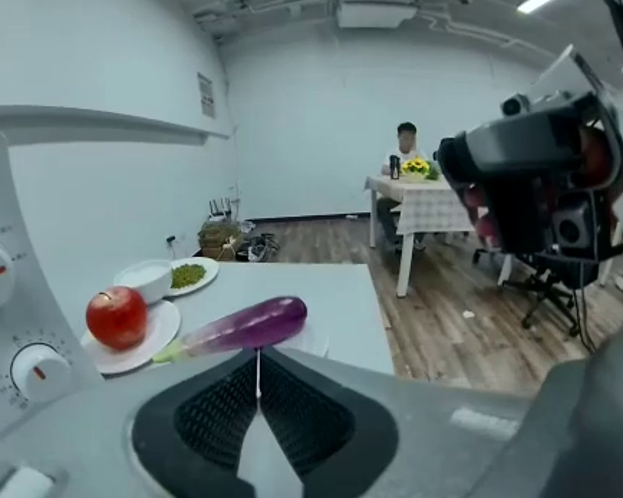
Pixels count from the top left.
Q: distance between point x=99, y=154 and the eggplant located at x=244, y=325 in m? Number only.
1.6
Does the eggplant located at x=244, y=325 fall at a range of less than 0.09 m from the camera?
No.
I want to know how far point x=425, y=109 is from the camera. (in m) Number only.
2.9
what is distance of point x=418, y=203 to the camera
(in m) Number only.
1.3
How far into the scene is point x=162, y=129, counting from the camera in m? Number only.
1.6
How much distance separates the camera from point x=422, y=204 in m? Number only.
1.3
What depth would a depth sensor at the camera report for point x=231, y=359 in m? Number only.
0.1
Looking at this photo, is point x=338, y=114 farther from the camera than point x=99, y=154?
Yes.
